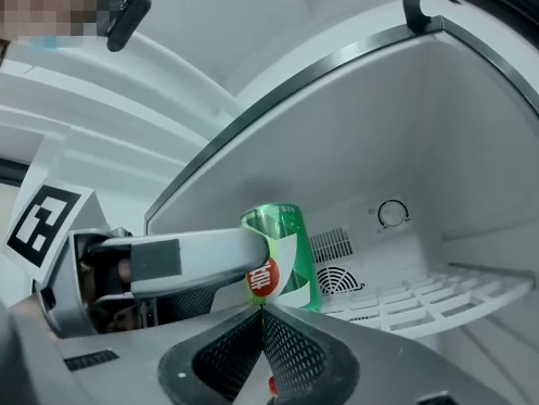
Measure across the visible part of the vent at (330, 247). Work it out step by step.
Physical span ≈ 4.8 cm
Endpoints: (326, 231), (334, 259)
Span in the image = √((334 - 326)² + (259 - 231)²) = 29 px
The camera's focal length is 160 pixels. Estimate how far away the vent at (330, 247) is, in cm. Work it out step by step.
Distance from the camera = focal length × physical span / span in the image = 160 × 4.8 / 29 = 26.5 cm
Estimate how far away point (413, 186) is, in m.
0.190
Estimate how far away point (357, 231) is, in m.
0.240
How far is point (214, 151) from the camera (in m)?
0.132
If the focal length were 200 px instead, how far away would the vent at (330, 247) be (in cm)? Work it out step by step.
Distance from the camera = focal length × physical span / span in the image = 200 × 4.8 / 29 = 33.1 cm
